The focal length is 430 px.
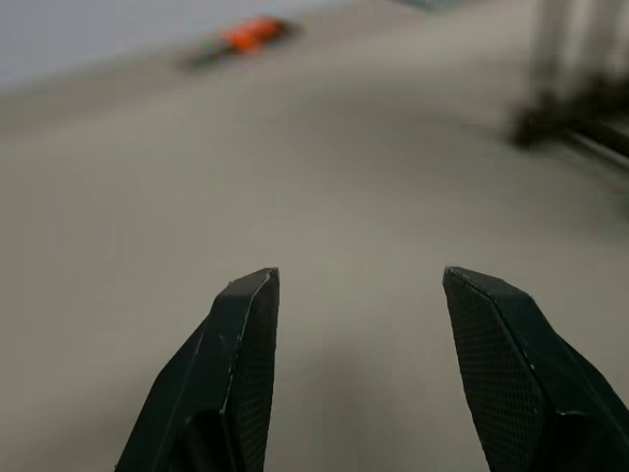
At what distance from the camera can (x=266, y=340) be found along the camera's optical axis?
85mm

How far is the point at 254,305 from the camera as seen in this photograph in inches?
3.12

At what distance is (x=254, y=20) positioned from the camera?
0.604 meters

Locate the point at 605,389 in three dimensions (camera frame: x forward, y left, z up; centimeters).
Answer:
(6.1, -4.3, -2.3)

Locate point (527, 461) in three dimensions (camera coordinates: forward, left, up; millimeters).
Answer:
(63, -33, -35)

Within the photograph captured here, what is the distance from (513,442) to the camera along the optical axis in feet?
0.221

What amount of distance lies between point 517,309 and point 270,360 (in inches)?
1.90

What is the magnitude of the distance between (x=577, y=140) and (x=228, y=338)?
0.868ft

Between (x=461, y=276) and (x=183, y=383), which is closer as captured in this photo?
(x=183, y=383)

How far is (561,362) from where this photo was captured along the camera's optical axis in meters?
0.063

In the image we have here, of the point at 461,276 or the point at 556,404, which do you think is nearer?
the point at 556,404

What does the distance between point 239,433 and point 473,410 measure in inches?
1.93

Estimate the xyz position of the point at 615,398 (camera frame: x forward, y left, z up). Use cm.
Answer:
(6.0, -4.4, -2.4)

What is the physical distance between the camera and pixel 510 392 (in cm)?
6.8

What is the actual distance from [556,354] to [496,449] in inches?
0.88

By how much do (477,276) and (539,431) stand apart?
0.036 meters

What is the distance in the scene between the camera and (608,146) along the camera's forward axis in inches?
9.17

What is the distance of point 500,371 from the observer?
72 millimetres

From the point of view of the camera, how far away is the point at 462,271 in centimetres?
9.5
